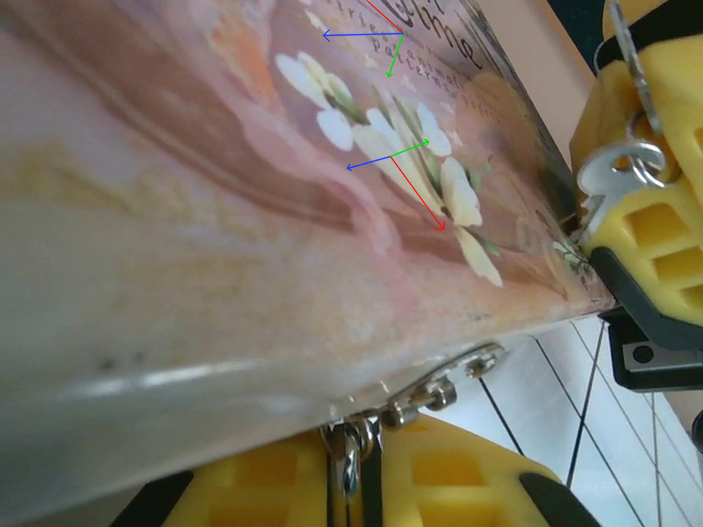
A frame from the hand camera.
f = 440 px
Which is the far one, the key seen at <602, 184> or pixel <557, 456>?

pixel <557, 456>

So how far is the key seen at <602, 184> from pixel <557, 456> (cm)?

20.8

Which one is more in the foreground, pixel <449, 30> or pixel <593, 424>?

pixel <449, 30>

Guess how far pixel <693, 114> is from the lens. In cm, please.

7.4

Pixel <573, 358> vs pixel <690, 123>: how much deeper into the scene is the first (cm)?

26.3

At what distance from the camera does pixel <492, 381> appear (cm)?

22.5

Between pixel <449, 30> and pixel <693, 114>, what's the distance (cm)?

5.5

